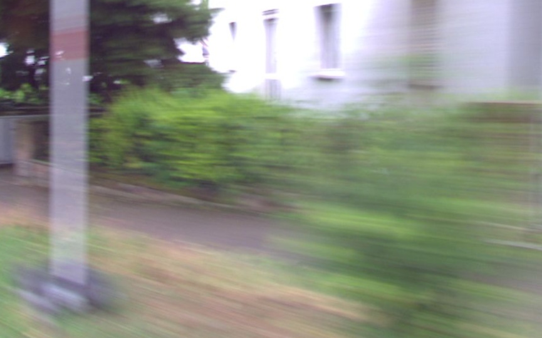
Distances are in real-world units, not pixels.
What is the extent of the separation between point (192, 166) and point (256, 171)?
1310mm

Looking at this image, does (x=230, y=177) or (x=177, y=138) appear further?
(x=177, y=138)

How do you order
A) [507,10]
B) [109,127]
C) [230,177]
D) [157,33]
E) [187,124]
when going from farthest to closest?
1. [157,33]
2. [109,127]
3. [187,124]
4. [230,177]
5. [507,10]

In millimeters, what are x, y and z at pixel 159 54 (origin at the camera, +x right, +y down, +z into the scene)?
(-1909, -1895, 10461)

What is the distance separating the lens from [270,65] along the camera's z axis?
51.0 ft

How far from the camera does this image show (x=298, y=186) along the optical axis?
7.91m

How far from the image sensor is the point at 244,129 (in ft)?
26.8

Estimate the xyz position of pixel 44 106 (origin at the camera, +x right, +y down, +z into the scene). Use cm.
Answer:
(-547, -145, 1489)

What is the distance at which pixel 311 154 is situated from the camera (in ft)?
24.6

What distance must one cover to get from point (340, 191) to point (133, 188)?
11.5 ft

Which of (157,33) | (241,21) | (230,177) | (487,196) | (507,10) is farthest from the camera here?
(241,21)

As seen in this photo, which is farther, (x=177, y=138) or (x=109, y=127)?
(x=109, y=127)

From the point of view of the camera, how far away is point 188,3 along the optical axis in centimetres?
1052

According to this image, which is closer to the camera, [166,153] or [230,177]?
[230,177]

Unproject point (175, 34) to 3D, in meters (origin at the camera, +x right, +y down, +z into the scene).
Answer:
(-1.98, -2.68, 12.59)

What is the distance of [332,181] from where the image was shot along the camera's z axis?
749cm

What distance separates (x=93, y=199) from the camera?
32.2 ft

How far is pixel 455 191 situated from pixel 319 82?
6209 millimetres

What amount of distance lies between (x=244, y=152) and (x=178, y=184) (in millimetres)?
1328

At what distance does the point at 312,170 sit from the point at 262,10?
861 centimetres

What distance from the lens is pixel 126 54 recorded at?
10.4 m

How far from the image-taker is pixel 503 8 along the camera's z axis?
739cm

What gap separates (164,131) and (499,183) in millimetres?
4789
